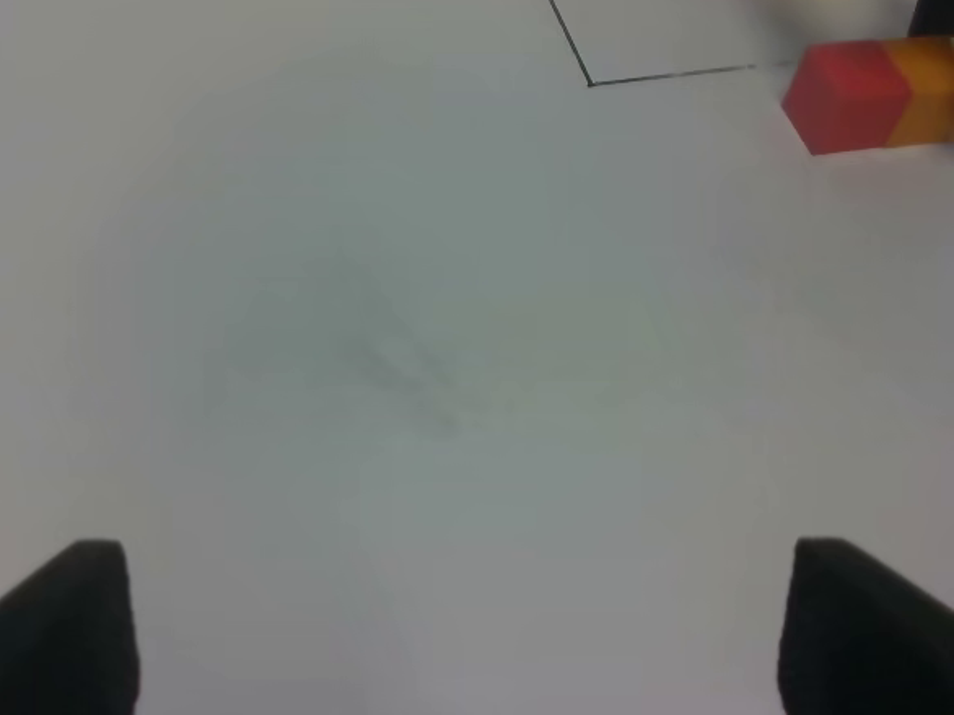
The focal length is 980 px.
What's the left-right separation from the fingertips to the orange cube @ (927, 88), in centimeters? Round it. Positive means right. 21
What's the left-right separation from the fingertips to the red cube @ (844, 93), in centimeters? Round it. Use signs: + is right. 17
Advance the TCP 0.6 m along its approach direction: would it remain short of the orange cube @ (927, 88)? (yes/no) No
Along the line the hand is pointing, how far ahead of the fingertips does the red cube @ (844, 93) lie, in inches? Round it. 13
